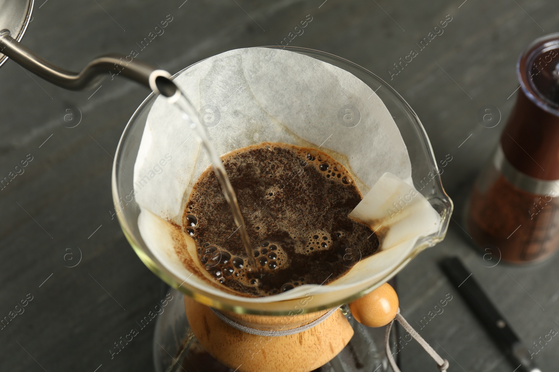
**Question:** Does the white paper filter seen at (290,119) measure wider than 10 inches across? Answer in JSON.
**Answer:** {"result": false}

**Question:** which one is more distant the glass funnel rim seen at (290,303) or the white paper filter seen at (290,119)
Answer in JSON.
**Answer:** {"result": "white paper filter"}

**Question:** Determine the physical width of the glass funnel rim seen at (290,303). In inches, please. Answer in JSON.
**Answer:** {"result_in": 4.7}

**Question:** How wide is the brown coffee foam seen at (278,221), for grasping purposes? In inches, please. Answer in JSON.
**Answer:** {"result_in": 3.2}

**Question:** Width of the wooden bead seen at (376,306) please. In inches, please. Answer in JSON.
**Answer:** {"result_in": 0.9}

